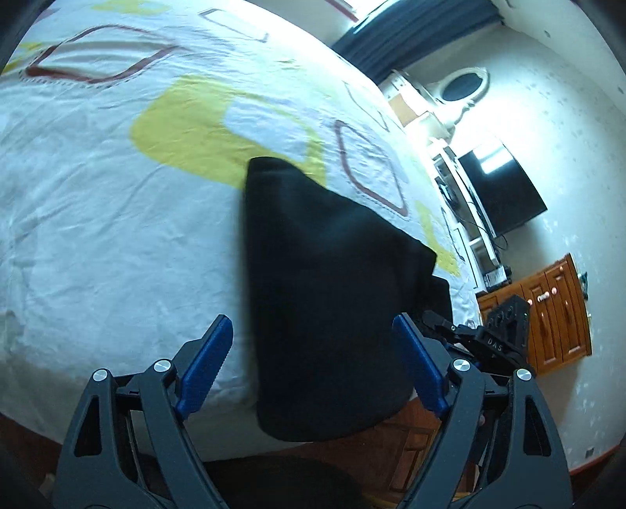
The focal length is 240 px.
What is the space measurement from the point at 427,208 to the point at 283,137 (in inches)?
19.74

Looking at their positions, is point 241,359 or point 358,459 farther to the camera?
point 358,459

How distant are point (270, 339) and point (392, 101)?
2.813 metres

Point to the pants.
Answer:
[333,294]

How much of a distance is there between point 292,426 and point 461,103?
2.941m

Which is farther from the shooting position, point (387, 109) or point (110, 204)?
point (387, 109)

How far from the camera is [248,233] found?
7.57 inches

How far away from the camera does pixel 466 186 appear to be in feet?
5.232

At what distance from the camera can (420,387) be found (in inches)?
3.11

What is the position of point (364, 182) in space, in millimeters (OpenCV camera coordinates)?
(90, -124, 401)

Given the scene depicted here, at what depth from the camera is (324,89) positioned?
1.753 ft

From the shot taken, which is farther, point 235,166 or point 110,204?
point 235,166

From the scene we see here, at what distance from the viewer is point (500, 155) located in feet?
4.587

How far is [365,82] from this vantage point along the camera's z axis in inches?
42.81

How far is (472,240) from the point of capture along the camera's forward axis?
1401 millimetres

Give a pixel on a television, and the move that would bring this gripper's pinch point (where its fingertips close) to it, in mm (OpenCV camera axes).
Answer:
(505, 192), offset (1437, -493, 1197)

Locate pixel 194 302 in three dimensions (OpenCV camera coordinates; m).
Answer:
(-0.078, 0.033, 0.145)

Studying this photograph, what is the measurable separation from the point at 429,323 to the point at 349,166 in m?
0.285

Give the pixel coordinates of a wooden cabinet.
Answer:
(548, 313)

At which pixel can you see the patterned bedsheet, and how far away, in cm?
(117, 215), 12.5 cm

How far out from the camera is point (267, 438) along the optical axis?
0.606 ft
